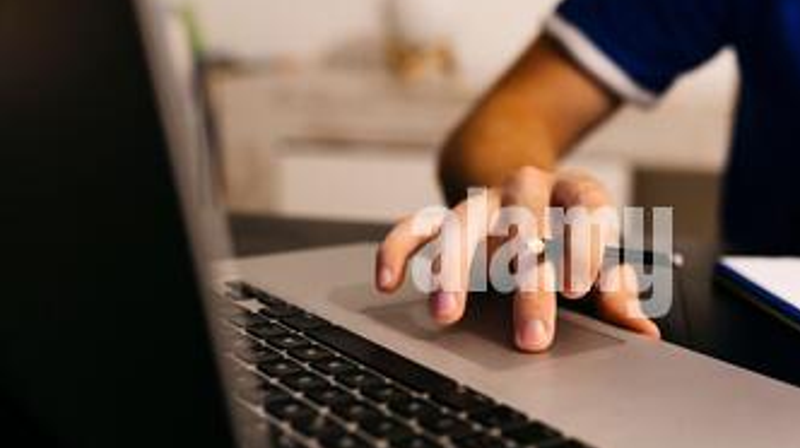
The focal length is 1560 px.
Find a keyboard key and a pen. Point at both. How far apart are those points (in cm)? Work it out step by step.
Keyboard key: at (381, 360), depth ≈ 81.9 cm
Pen: at (610, 254), depth ≈ 97.9 cm
Gap in the image plane ≈ 14.0 cm
Depth gap = 97.9 − 81.9 = 16.0 cm
Distance = √(gap in the image plane² + depth gap²) = √(14.0² + 16.0²) = 21.3 cm
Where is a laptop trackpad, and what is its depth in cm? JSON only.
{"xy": [485, 333], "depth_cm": 87.3}
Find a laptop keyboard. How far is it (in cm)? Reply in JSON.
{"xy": [367, 422], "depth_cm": 72.9}
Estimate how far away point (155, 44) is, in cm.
53.6
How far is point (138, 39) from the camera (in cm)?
53.6
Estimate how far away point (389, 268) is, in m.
0.896
